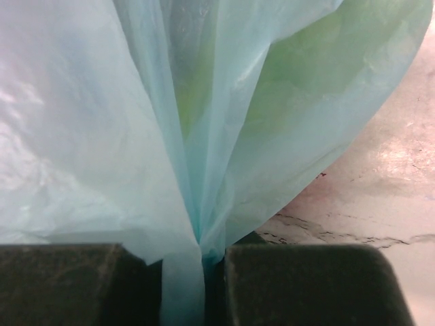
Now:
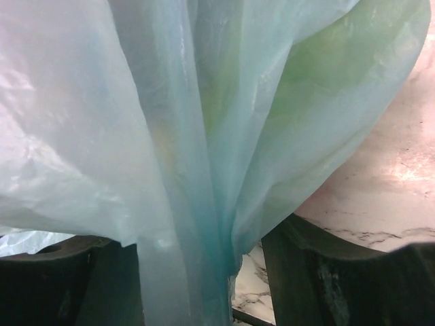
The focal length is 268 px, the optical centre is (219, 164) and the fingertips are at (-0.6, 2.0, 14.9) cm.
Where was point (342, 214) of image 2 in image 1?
[346, 217]
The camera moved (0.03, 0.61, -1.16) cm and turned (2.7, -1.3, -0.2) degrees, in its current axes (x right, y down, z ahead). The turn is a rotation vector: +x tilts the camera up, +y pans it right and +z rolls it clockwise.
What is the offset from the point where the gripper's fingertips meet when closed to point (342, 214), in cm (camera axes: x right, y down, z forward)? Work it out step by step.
In image 1: (346, 217)
Lens distortion: small
Without the rotation = (346, 217) rotated by (-2.7, 1.3, 0.2) degrees = (355, 231)
Disparity in y = 231 − 214 = 17 px
Pixels from centre = 231 − 164 = 67 px
Depth = (focal length × move down − pixels from centre × move ahead) / disparity = (268 × 0.61 − 67 × (-1.16)) / 17 = (163.48 − (-77.72)) / 17 = 241.2 / 17 = 14.2 cm
Right of the camera = (x − centre x) × depth / focal length = (342 − 219) × 14.2 / 268 = 6.5 cm
Down from the camera = (y − centre y) × depth / focal length = (214 − 164) × 14.2 / 268 = 2.6 cm
Offset = (right, down, depth) − fingertips = (6.5, 2.6, 14.2) − (-0.6, 2.0, 14.9) = (7.1, 0.6, -0.7) cm
Between the fingers? no
